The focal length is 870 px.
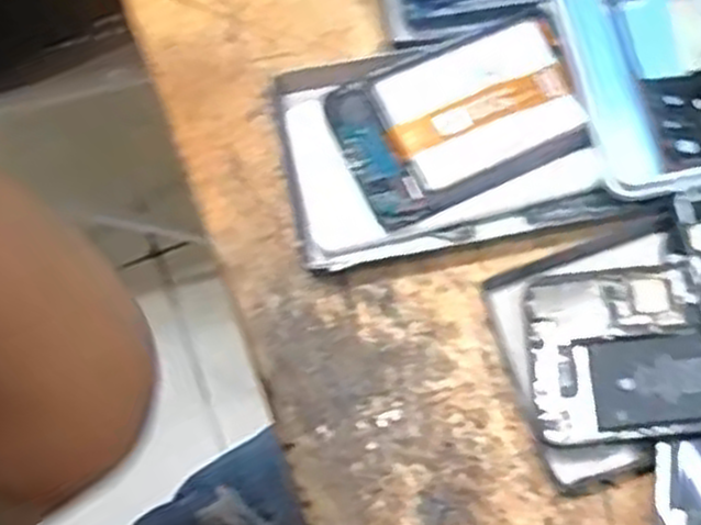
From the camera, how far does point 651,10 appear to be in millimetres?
393

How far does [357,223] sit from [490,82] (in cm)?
8.8

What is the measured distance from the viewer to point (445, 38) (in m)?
0.415

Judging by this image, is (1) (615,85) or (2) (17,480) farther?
(1) (615,85)

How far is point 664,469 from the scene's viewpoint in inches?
13.18

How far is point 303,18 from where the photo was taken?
0.448 meters

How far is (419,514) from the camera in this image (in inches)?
14.26

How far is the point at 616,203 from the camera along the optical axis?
0.385 metres

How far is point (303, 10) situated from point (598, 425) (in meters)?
0.248

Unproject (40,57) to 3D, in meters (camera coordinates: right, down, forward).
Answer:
(-0.236, -0.160, 0.783)

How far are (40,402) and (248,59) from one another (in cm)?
21.2

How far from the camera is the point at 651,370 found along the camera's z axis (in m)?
0.348

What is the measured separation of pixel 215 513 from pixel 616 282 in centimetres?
31.5

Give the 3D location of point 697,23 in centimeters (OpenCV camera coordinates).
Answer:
(16.0, -11.1, 38.8)

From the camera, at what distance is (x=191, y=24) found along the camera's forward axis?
1.481ft

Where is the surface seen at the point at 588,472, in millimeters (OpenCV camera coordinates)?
(100, 89, 353)

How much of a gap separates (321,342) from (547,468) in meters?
0.113

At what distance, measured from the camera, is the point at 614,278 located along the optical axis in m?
0.368

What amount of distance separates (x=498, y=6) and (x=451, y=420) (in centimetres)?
19.6
